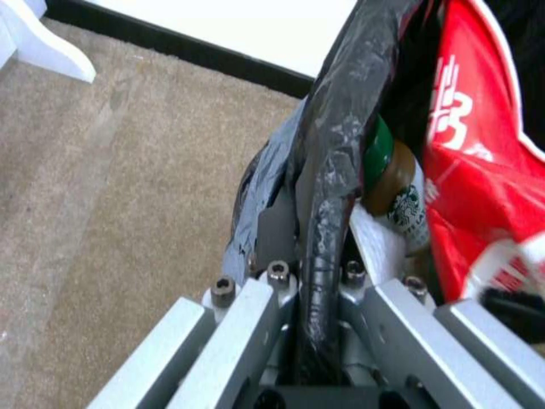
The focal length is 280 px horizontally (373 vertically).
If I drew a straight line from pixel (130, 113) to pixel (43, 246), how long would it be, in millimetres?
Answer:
240 mm.
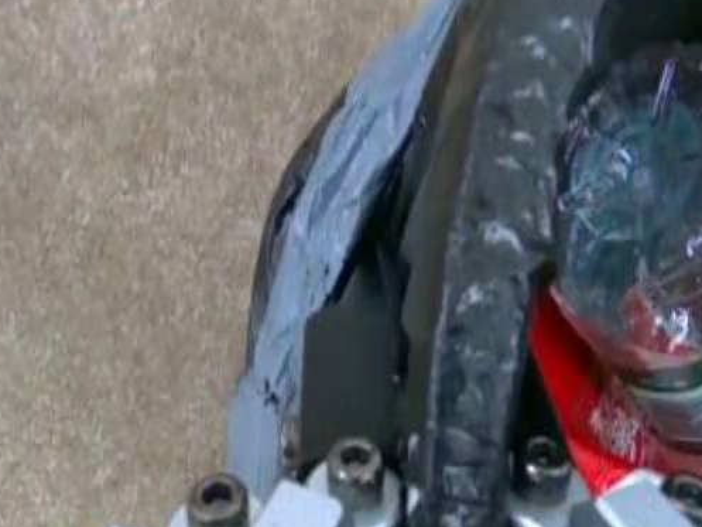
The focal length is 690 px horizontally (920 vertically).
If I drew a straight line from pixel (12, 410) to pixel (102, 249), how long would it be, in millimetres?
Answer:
66 mm.
